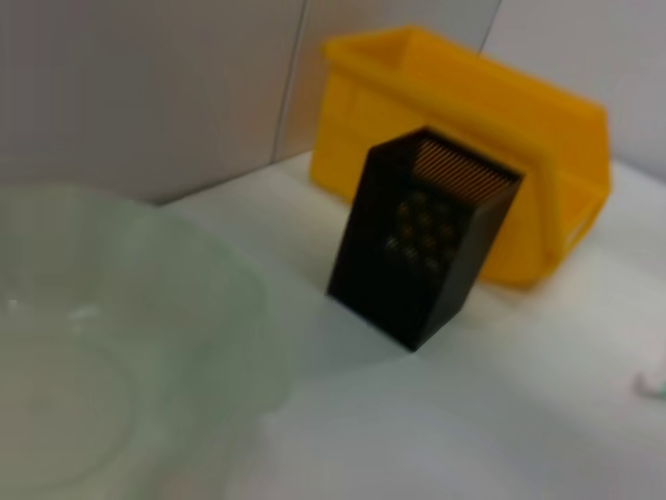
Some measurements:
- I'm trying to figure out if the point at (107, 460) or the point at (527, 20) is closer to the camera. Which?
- the point at (107, 460)
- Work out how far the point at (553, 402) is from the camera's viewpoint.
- about 387 millimeters
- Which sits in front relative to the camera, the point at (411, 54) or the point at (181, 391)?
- the point at (181, 391)
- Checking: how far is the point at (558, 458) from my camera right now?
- about 351 millimeters
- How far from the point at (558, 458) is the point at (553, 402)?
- about 44 millimeters
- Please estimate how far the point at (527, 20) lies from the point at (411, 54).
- about 282 millimeters
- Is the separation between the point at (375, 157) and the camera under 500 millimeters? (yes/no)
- yes
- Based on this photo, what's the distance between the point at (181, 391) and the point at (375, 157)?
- about 164 millimeters
